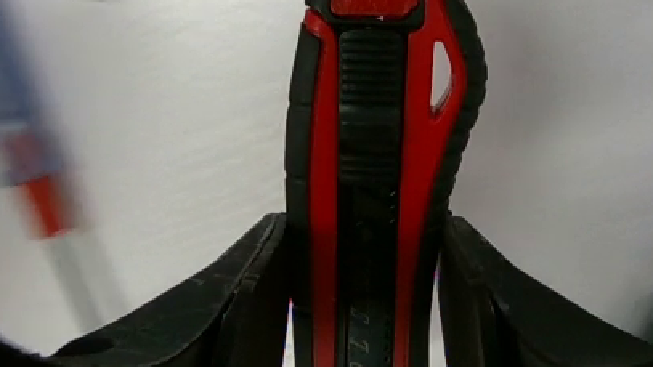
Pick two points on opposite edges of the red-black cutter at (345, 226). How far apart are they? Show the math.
True size ≈ 3.0 cm
Opposite edges: (287, 218), (441, 240)
Size in the image = √((441 − 287)² + (240 − 218)²) = 156 px
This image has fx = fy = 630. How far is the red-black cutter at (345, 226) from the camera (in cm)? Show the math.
Depth = focal length × true size / size in the image = 630 × 3.0 / 156 = 12.1 cm
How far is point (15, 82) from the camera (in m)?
0.222
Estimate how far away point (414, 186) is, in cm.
11.5
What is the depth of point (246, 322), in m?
0.084
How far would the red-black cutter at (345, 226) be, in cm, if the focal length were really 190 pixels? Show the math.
Depth = focal length × true size / size in the image = 190 × 3.0 / 156 = 3.7 cm
